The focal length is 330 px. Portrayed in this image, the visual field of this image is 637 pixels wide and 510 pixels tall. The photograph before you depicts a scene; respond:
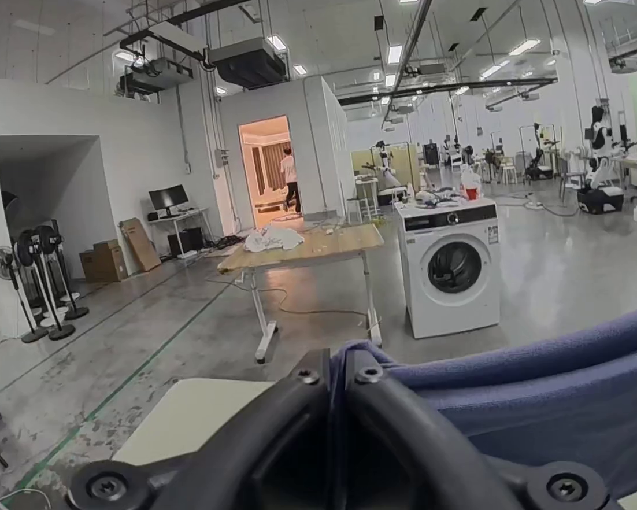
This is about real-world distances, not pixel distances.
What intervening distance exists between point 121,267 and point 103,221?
0.820m

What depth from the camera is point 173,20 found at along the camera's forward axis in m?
3.581

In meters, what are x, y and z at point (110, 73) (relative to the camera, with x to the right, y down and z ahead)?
(-4.924, -3.996, 5.804)

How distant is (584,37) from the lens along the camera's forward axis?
165.21 inches

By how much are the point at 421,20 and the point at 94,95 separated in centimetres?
591.6

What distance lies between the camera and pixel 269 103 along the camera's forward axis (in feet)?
21.178

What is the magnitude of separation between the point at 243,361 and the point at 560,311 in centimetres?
225.0

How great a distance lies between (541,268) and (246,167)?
611.7 centimetres

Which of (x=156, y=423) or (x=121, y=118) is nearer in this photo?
(x=156, y=423)

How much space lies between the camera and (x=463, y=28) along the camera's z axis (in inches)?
271.55

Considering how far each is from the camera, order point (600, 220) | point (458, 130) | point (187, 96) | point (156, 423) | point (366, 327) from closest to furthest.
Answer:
point (156, 423), point (366, 327), point (600, 220), point (187, 96), point (458, 130)

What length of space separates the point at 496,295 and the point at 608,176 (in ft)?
12.797

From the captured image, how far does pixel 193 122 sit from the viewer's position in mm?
6036

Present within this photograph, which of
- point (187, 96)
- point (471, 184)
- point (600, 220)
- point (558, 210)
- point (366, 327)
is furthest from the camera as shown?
point (187, 96)

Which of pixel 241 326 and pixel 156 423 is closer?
pixel 156 423

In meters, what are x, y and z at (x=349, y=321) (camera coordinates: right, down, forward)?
(0.240, 0.527, 2.565)

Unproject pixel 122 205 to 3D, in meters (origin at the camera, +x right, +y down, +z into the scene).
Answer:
(-3.314, -0.733, 4.865)

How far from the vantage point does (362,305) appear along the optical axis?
9.164 ft

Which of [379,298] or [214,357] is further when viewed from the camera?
[379,298]

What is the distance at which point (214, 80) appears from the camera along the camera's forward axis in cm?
626.1

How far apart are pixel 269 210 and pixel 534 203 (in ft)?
18.662

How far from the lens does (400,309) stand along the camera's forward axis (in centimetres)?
257.5

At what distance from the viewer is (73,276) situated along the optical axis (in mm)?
5123
